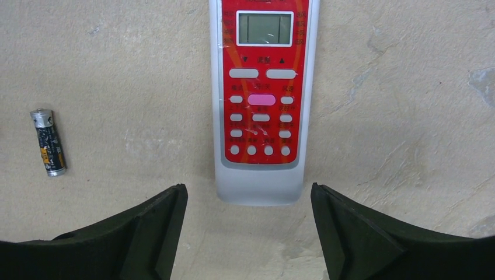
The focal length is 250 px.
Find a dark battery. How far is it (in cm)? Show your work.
Pixel: (42, 116)
Edge pixels: (40, 108), (57, 175)
Size in pixels = √((57 − 40)² + (175 − 108)²) = 69 px
True size ≈ 4.3 cm
Depth = focal length × true size ÷ size in pixels = 250 × 4.3 ÷ 69 = 15.6 cm
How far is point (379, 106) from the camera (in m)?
0.153
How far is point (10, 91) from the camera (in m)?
0.150
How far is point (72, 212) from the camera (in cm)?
18.0
